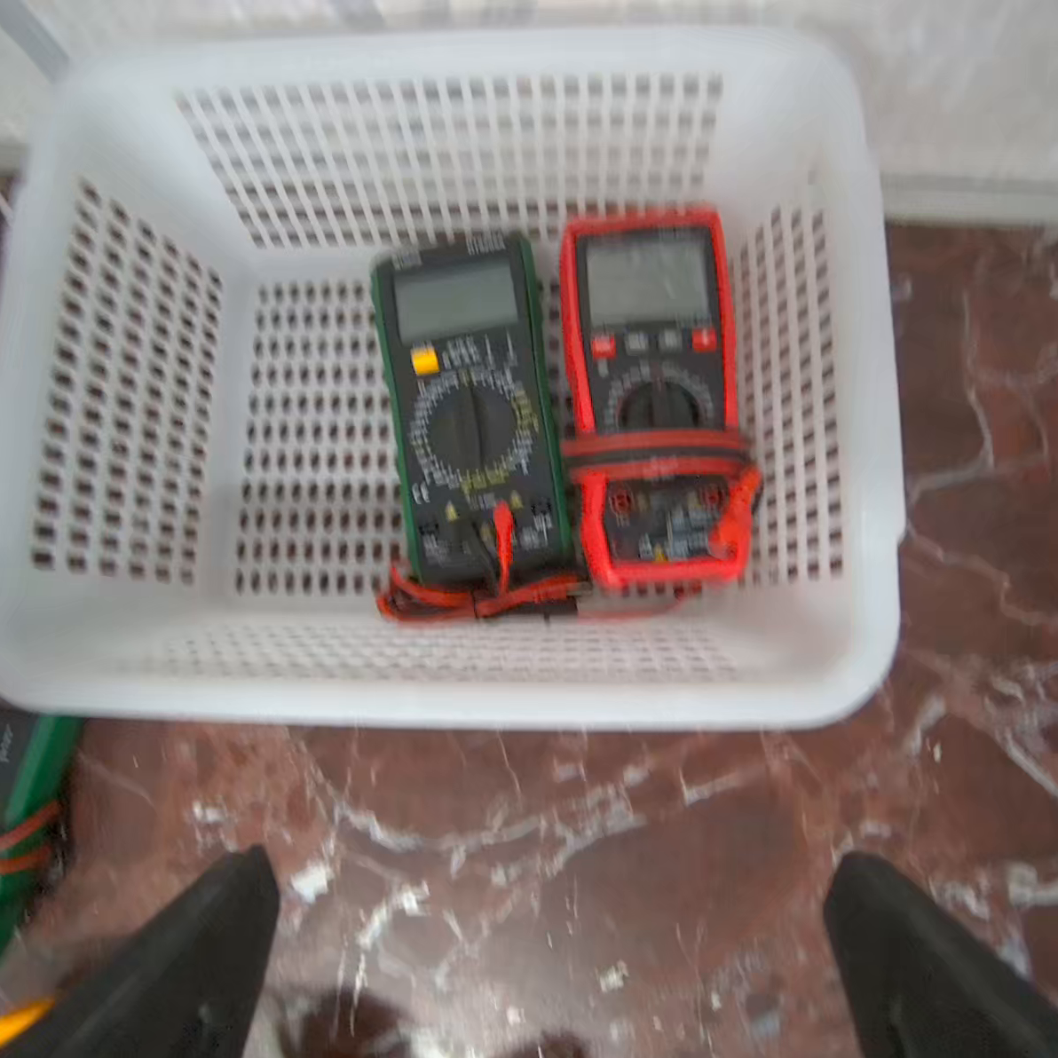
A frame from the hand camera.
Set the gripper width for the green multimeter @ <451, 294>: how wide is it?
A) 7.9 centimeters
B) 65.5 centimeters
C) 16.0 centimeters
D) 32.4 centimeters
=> A
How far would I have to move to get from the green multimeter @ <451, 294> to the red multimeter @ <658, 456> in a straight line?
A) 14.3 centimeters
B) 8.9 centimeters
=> A
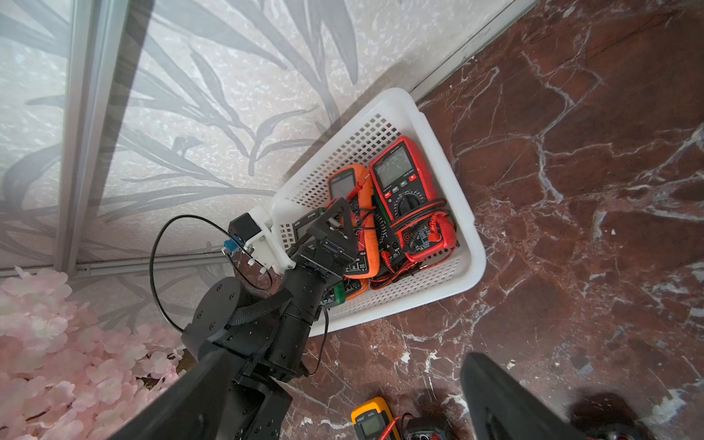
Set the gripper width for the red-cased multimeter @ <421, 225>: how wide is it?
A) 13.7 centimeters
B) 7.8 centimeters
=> B
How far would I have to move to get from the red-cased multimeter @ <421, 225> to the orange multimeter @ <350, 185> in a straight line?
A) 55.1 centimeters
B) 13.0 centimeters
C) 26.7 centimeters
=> B
